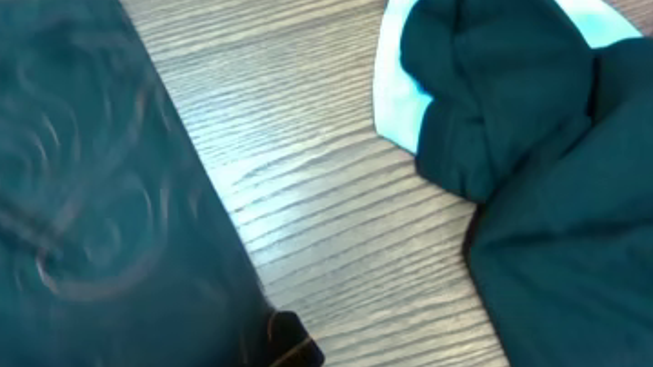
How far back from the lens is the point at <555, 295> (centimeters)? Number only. 38.2
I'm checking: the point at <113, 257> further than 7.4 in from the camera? Yes
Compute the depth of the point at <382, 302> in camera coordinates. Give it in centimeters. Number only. 39.7
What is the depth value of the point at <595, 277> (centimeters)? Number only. 37.7
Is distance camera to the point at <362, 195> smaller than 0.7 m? Yes
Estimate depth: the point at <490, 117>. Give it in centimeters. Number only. 38.2
